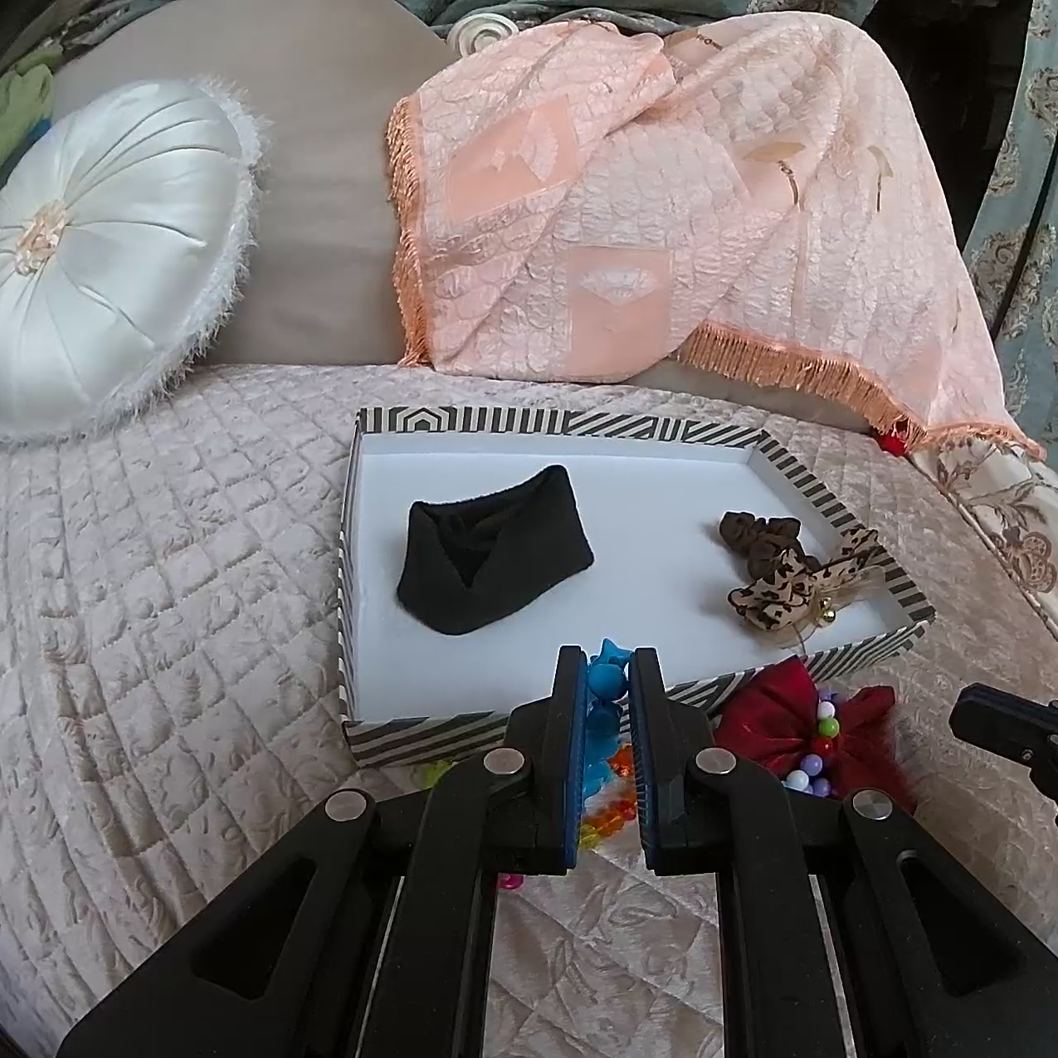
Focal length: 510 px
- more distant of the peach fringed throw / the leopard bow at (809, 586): The peach fringed throw
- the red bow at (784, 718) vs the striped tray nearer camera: The red bow
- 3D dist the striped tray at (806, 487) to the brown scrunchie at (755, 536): 3.9 inches
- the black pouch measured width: 2.3 inches
